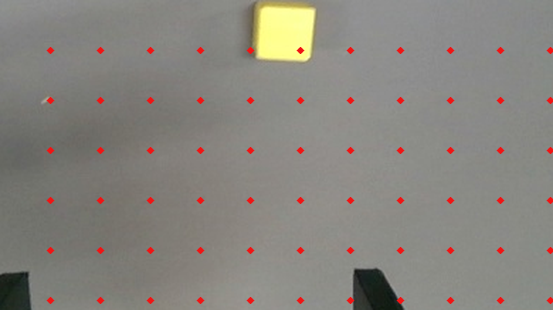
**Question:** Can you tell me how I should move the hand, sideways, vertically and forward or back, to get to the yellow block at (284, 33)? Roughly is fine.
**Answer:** 3 inches right, 3 inches up and 14 inches forward to get there.

